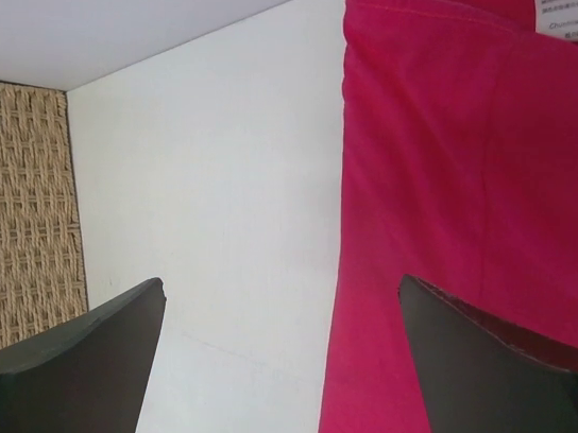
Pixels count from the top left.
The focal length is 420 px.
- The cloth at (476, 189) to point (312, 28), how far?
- Approximately 144 millimetres.
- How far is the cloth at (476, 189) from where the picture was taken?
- Approximately 201 millimetres.
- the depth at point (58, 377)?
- Approximately 79 millimetres.
